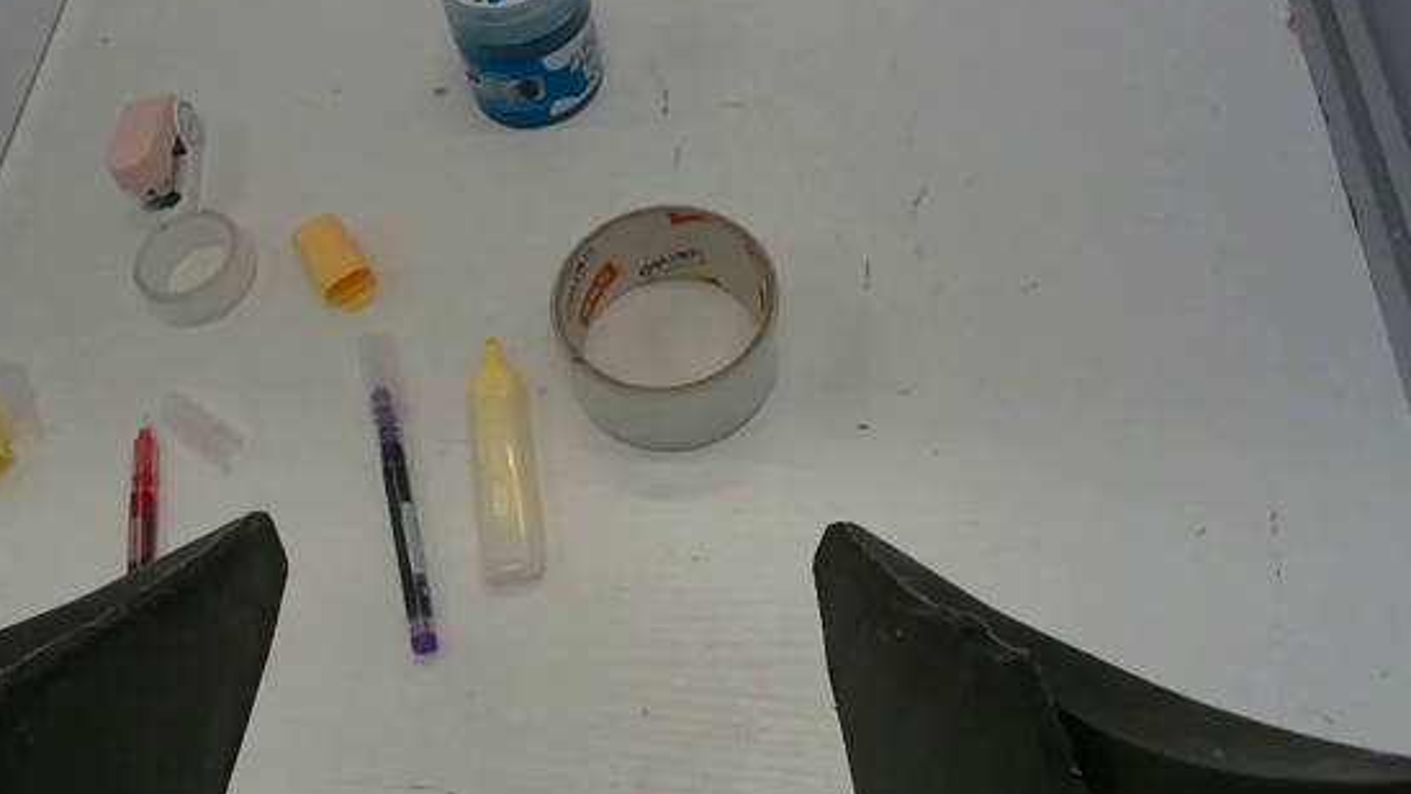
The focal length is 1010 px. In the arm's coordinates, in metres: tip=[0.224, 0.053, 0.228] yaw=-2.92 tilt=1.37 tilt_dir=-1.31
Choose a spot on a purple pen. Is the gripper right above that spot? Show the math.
Purple pen: pixel (373, 348)
Going straight down, the gripper lands at: (676, 779)
Offset right in the image ≈ -0.125 m
Offset up in the image ≈ 0.178 m
Image right, in the arm's axes = (cos(yaw), sin(yaw)) = (cos(-2.92), sin(-2.92)) = (-0.976, -0.220)
Image up, in the arm's axes = (-sin(yaw), cos(yaw)) = (0.220, -0.976)
Move = offset right × image right + offset up × image up = -0.125 × (-0.976, -0.220) + 0.178 × (0.220, -0.976) = (0.161, -0.146) m
Target = tip + move = (0.224, 0.053) + (0.161, -0.146) = (0.385, -0.093) m
Distance to move = √(0.161² + (-0.146)²) = 0.217 m
Lined up (within 0.02 m)? 0.217 ≥ 0.02, so no
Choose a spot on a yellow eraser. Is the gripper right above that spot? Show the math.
Yellow eraser: pixel (327, 253)
Going straight down, the gripper lands at: (676, 779)
Offset right in the image ≈ -0.144 m
Offset up in the image ≈ 0.217 m
Image right, in the arm's axes = (cos(yaw), sin(yaw)) = (cos(-2.92), sin(-2.92)) = (-0.976, -0.220)
Image up, in the arm's axes = (-sin(yaw), cos(yaw)) = (0.220, -0.976)
Move = offset right × image right + offset up × image up = -0.144 × (-0.976, -0.220) + 0.217 × (0.220, -0.976) = (0.188, -0.180) m
Target = tip + move = (0.224, 0.053) + (0.188, -0.180) = (0.412, -0.127) m
Distance to move = √(0.188² + (-0.180)²) = 0.260 m
Lined up (within 0.02 m)? 0.260 ≥ 0.02, so no
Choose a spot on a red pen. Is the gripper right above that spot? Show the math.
Red pen: pixel (145, 456)
Going straight down, the gripper lands at: (676, 779)
Offset right in the image ≈ -0.219 m
Offset up in the image ≈ 0.130 m
Image right, in the arm's axes = (cos(yaw), sin(yaw)) = (cos(-2.92), sin(-2.92)) = (-0.976, -0.220)
Image up, in the arm's axes = (-sin(yaw), cos(yaw)) = (0.220, -0.976)
Move = offset right × image right + offset up × image up = -0.219 × (-0.976, -0.220) + 0.130 × (0.220, -0.976) = (0.242, -0.079) m
Target = tip + move = (0.224, 0.053) + (0.242, -0.079) = (0.466, -0.026) m
Distance to move = √(0.242² + (-0.079)²) = 0.255 m
Lined up (within 0.02 m)? 0.255 ≥ 0.02, so no
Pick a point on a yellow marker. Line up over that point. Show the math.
Yellow marker: pixel (499, 412)
Going straight down, the gripper lands at: (676, 779)
Offset right in the image ≈ -0.065 m
Offset up in the image ≈ 0.137 m
Image right, in the arm's axes = (cos(yaw), sin(yaw)) = (cos(-2.92), sin(-2.92)) = (-0.976, -0.220)
Image up, in the arm's axes = (-sin(yaw), cos(yaw)) = (0.220, -0.976)
Move = offset right × image right + offset up × image up = -0.065 × (-0.976, -0.220) + 0.137 × (0.220, -0.976) = (0.094, -0.119) m
Target = tip + move = (0.224, 0.053) + (0.094, -0.119) = (0.318, -0.066) m
Distance to move = √(0.094² + (-0.119)²) = 0.152 m
Lined up before moving (within 0.02 m)? 0.152 ≥ 0.02, so no
